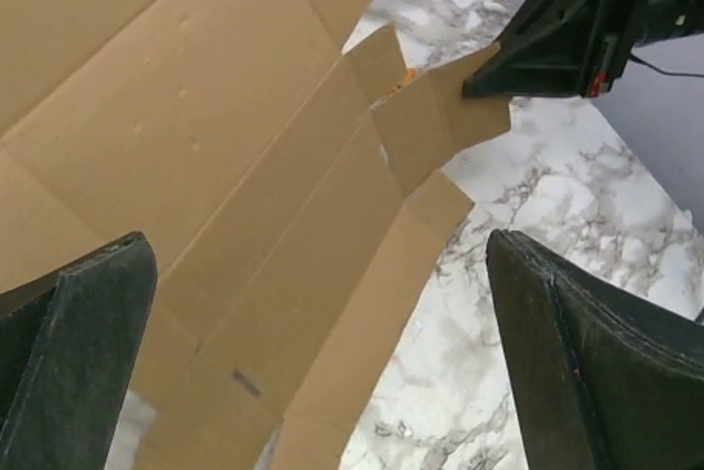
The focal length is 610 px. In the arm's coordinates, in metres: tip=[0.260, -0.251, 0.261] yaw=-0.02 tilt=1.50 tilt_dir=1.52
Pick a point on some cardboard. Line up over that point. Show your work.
Cardboard: at (153, 71)
Going straight down, the gripper lands at: (164, 419)
Offset right in the picture ≈ -0.045 m
Offset up in the picture ≈ 0.123 m
Picture right, in the arm's axes = (cos(yaw), sin(yaw)) = (cos(-0.02), sin(-0.02)) = (1.000, -0.020)
Picture up, in the arm's axes = (-sin(yaw), cos(yaw)) = (0.020, 1.000)
Move = offset right × picture right + offset up × picture up = -0.045 × (1.000, -0.020) + 0.123 × (0.020, 1.000) = (-0.043, 0.124) m
Goal = tip + move = (0.260, -0.251) + (-0.043, 0.124) = (0.217, -0.127) m
Distance to move = √((-0.043)² + 0.124²) = 0.131 m
Lined up to begin with (within 0.02 m)? 0.131 ≥ 0.02, so no
